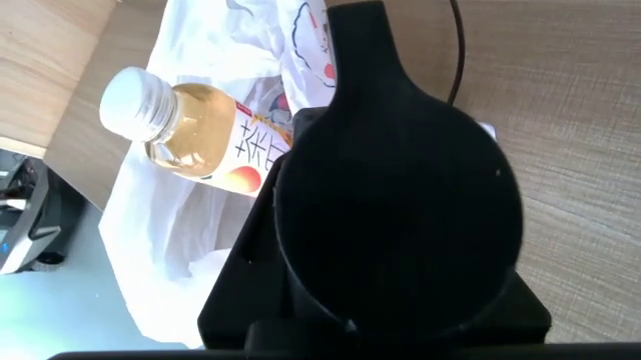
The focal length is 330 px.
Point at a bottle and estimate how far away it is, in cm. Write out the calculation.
Pixel: (190, 135)
Opposite edges: (171, 170), (213, 87)
Apparent size = √((213 − 171)² + (170 − 87)²) = 93 px
Real size ≈ 6.2 cm
Depth = focal length × real size ÷ apparent size = 330 × 6.2 ÷ 93 = 22.0 cm
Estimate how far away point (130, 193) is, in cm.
35.2
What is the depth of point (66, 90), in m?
0.595
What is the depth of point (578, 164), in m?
0.228
